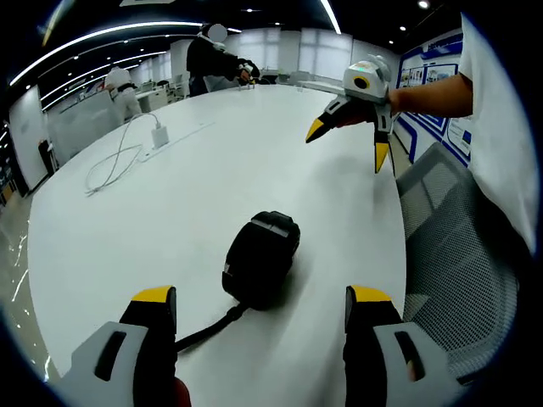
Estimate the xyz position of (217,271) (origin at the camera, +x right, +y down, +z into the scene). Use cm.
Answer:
(-5.7, 7.6, 19.2)

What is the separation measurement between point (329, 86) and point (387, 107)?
295.3 centimetres

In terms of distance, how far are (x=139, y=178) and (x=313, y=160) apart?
1.276 feet

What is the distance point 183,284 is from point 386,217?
0.328 metres

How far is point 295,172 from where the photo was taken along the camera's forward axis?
345 millimetres

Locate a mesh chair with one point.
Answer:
(462,246)

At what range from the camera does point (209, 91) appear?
1.161 m

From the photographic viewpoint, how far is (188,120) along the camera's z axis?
1.905 ft

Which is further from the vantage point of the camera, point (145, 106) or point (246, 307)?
point (145, 106)

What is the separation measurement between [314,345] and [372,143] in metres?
0.614

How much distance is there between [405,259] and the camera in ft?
0.674

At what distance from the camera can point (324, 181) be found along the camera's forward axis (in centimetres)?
33.0

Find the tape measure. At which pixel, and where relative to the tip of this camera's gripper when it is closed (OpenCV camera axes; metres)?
(261, 257), offset (-0.007, -0.022, 0.009)

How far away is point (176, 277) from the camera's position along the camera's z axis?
0.592 ft

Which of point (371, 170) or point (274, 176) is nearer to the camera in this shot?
point (274, 176)

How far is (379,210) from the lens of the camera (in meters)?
0.279

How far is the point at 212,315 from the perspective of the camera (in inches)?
6.06

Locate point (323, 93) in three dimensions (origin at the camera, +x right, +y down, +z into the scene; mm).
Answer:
(527, -1052, 1376)

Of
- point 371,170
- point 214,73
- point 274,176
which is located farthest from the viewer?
point 214,73
